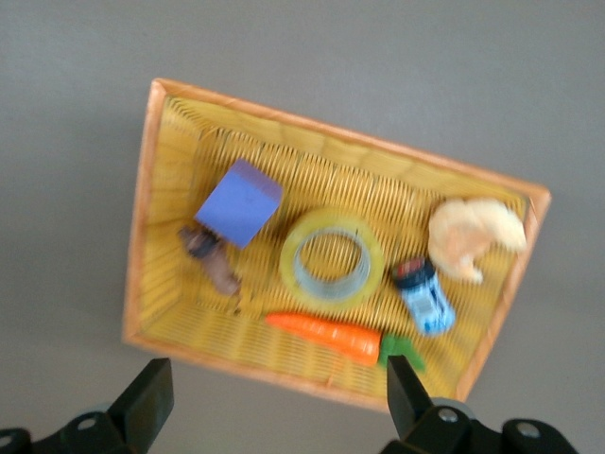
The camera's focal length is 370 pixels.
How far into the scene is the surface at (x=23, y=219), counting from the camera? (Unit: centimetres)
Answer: 44 cm
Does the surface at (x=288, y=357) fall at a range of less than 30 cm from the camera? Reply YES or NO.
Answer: NO
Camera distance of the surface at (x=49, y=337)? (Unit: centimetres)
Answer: 48 cm
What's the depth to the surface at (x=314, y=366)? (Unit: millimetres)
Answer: 432 mm
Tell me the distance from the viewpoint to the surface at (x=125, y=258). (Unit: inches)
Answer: 18 in
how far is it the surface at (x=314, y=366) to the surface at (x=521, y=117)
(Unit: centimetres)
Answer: 36 cm
